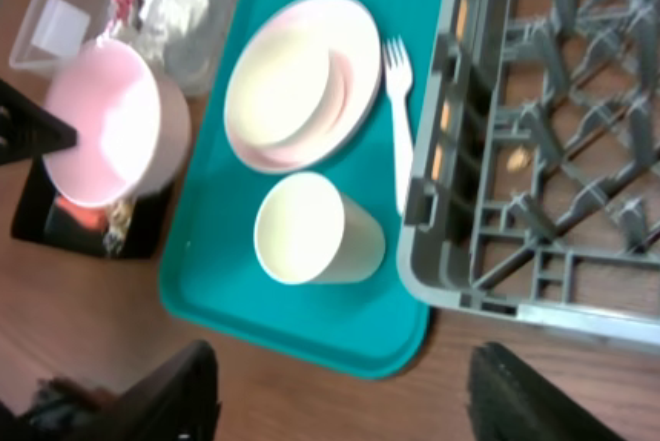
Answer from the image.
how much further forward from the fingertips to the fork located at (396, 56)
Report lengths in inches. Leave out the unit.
14.8
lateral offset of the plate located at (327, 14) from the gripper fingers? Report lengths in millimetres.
left by 18
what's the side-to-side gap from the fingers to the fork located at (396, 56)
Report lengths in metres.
right by 0.045
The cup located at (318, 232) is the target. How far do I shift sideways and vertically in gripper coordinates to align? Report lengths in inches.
left by 0.7; down by 3.9
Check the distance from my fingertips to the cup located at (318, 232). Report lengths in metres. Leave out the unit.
0.243
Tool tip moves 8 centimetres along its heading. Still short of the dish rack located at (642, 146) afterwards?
yes
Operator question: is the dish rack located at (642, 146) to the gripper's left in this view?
no
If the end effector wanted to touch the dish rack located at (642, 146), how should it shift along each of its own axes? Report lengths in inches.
right by 6.6; down by 1.0; forward by 7.5
